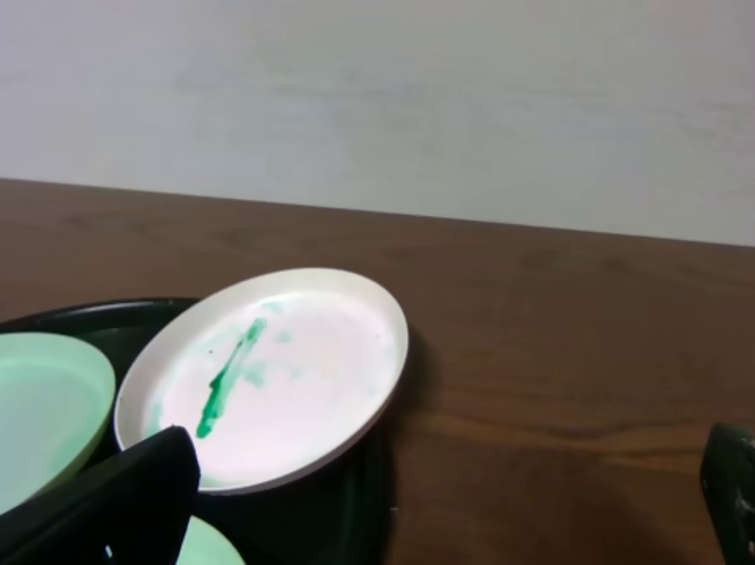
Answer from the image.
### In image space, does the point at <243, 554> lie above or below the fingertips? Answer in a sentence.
The point at <243, 554> appears below the fingertips in the frame.

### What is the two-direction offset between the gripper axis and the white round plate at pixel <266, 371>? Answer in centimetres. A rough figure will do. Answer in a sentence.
The alignment correction needed for the white round plate at pixel <266, 371> in the gripper's frame is 12 cm left and 13 cm down.

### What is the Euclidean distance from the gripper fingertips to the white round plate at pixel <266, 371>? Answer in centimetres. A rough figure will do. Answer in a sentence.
From the end effector fingertips to the white round plate at pixel <266, 371> it is 28 cm.

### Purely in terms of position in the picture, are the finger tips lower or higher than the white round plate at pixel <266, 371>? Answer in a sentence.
The finger tips are lower in the picture.

